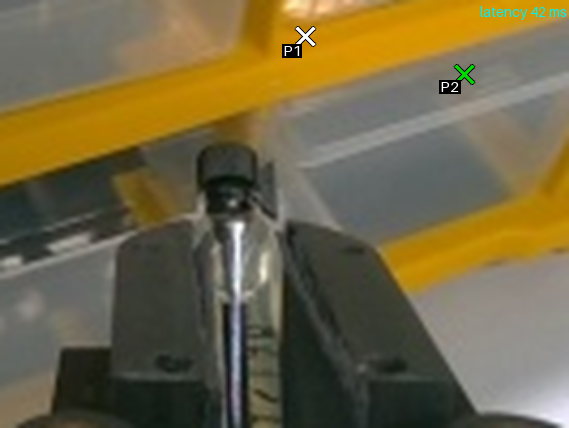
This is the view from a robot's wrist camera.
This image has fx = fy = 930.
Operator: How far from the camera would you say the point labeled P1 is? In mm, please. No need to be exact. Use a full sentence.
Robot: The camera sees the point labeled P1 at a depth of 199 millimeters.
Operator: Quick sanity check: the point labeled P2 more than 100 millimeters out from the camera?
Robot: Yep
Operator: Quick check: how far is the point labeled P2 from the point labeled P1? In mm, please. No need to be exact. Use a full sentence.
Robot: The distance separating the point labeled P2 and the point labeled P1 is roughly 47 millimeters.
